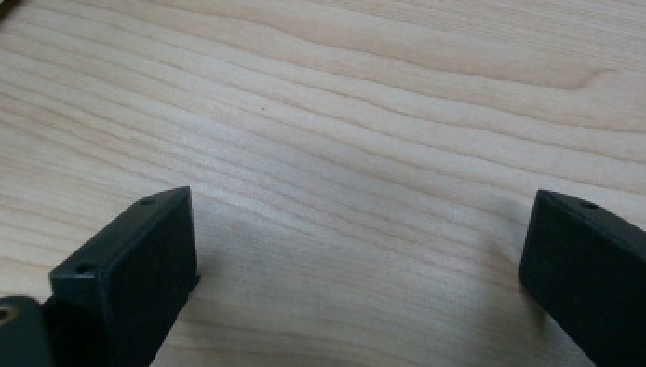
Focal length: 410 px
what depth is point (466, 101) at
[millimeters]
127
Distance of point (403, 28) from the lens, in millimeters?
143
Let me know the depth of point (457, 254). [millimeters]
103
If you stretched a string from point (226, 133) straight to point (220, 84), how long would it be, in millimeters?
19
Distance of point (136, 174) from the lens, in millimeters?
114
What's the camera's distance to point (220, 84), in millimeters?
130
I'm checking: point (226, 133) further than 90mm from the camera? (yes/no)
yes
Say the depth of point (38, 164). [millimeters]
116
